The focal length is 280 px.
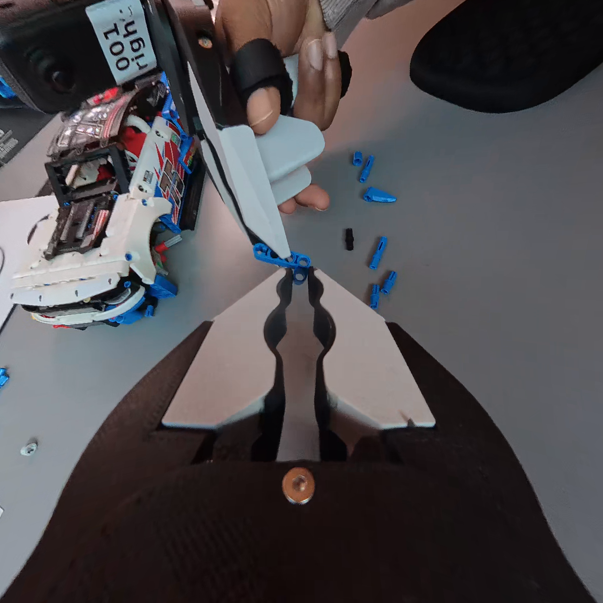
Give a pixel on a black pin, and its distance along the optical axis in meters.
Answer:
[349,239], 0.193 meters

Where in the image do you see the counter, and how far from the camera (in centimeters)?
(506, 288), 15.9 centimeters

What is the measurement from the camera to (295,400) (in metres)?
0.165

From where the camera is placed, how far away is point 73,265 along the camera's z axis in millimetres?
194

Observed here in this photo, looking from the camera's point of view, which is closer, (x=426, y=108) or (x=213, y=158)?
(x=213, y=158)

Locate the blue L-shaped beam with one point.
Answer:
(285, 260)

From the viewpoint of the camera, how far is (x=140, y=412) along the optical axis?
0.218 ft

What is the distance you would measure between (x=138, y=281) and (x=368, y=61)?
0.303 m

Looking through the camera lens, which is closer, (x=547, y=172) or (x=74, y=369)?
(x=547, y=172)

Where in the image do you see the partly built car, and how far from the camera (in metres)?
(114,224), 0.200 metres

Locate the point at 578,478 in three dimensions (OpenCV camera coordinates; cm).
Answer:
(12.0, 7.7, 12.1)

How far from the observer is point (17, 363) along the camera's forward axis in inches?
9.27

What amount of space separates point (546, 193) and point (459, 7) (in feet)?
0.656

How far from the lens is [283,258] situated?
0.143m

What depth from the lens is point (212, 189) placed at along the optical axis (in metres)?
0.260

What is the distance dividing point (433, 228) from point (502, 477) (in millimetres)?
161

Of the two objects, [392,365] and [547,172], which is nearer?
[392,365]

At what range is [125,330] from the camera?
0.220 meters

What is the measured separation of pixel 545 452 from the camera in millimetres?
127

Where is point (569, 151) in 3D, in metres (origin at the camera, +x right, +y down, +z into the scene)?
(0.176, -0.099, 0.180)

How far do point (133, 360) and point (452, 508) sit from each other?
219mm
